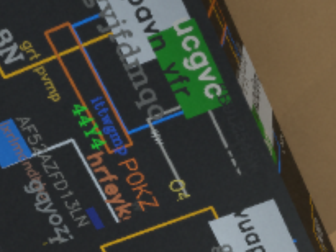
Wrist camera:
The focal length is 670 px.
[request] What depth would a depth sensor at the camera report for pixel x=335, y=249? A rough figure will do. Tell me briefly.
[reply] It's about 203 millimetres away.
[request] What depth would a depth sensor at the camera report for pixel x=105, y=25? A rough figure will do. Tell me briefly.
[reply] 182 millimetres.
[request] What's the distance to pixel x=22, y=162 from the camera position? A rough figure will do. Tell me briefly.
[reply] Somewhere near 202 millimetres.
